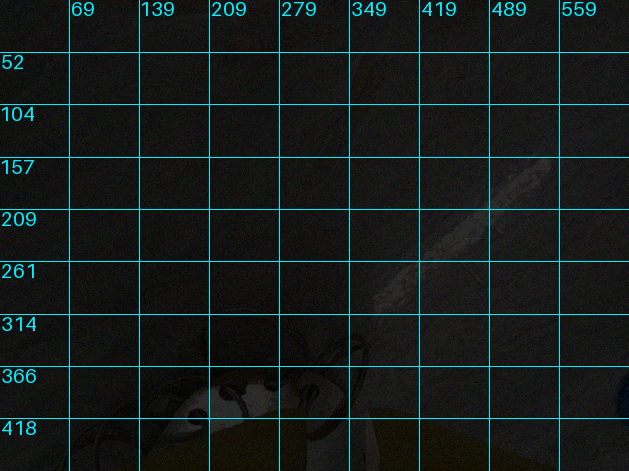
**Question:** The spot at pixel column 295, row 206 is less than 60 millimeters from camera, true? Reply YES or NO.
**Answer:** NO

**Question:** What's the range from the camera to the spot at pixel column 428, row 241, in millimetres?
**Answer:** 107 millimeters

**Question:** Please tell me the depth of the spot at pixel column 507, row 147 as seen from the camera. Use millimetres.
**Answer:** 105 millimeters

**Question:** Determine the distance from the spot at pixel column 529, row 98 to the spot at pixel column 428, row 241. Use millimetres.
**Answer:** 36 millimeters

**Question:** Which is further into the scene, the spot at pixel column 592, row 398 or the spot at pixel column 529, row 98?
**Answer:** the spot at pixel column 592, row 398

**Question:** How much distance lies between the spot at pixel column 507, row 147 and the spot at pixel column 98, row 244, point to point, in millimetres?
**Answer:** 86 millimeters

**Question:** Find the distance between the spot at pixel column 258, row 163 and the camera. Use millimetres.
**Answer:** 98 millimeters

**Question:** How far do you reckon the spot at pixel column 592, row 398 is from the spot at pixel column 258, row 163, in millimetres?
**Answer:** 103 millimeters

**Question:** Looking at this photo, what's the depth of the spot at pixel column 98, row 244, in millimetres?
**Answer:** 97 millimeters

